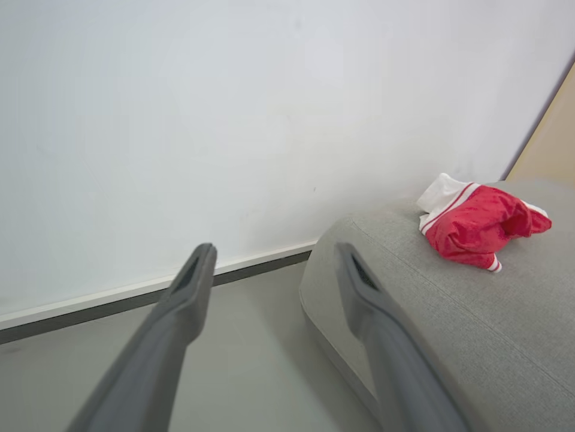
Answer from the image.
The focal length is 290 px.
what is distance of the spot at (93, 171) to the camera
about 422 millimeters
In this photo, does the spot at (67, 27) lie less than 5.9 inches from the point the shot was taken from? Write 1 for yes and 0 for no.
0
